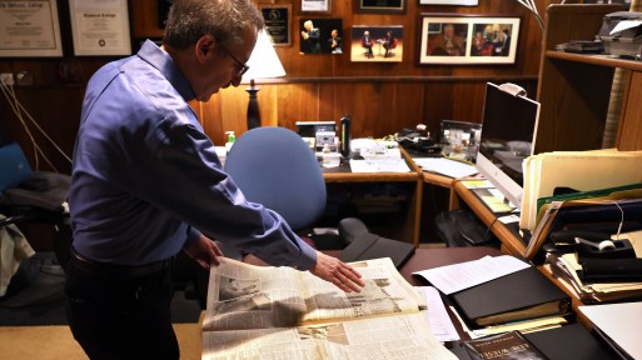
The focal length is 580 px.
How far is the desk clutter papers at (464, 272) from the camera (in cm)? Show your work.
Edge pixels: (413, 274), (530, 266)
Real size: about 34.0 cm
Size in pixels = sqrt((530 - 413)^2 + (274 - 266)^2) = 117 px
Distance = focal length * real size / size in pixels = 580 * 34.0 / 117 = 168.5 cm
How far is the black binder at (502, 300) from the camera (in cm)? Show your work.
Edge pixels: (454, 306), (560, 288)
Real size: about 27.9 cm
Size in pixels = sqrt((560 - 454)^2 + (306 - 288)^2) = 108 px
Distance = focal length * real size / size in pixels = 580 * 27.9 / 108 = 149.8 cm
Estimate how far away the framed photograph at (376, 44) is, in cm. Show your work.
Edge pixels: (350, 44), (403, 44)
Real size: about 30.9 cm
Size in pixels = 403 - 350 = 53 px
Distance = focal length * real size / size in pixels = 580 * 30.9 / 53 = 338.2 cm
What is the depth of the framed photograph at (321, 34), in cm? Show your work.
Edge pixels: (299, 36), (343, 36)
Real size: about 25.1 cm
Size in pixels = 343 - 299 = 44 px
Distance = focal length * real size / size in pixels = 580 * 25.1 / 44 = 330.9 cm
